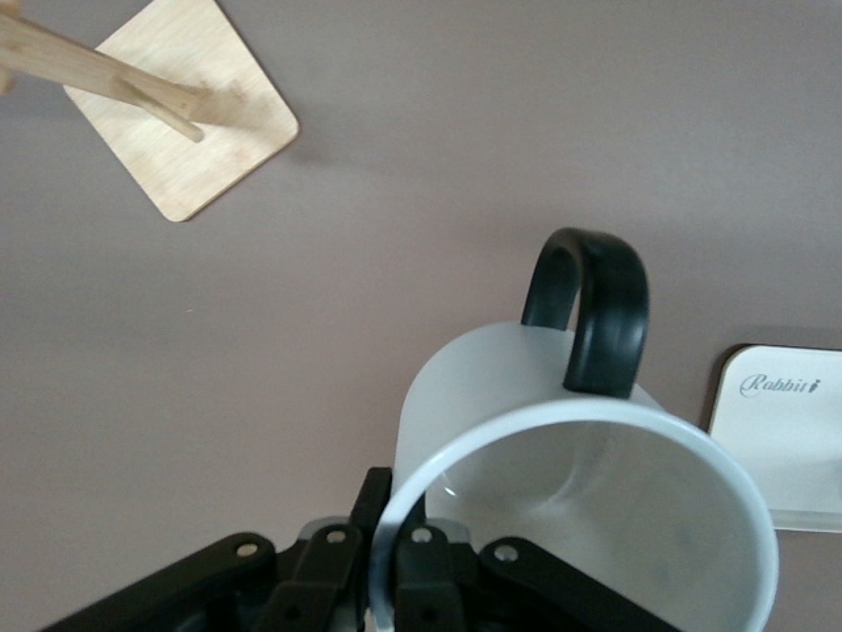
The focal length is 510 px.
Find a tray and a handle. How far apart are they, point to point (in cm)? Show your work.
Tray: pixel (783, 428), depth ≈ 56.9 cm
Handle: pixel (592, 310), depth ≈ 11.2 cm
Offset across the image ≈ 38.7 cm
Depth offset = 56.9 - 11.2 = 45.7 cm
Distance = sqrt(offset across the image^2 + depth offset^2) = sqrt(38.7^2 + 45.7^2) = 59.9 cm
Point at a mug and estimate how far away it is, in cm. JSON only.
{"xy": [579, 500], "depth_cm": 19.5}
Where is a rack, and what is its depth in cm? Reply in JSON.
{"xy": [171, 112], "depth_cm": 33.4}
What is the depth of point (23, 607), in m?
0.616
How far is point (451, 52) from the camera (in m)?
0.471
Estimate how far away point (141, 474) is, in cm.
57.5
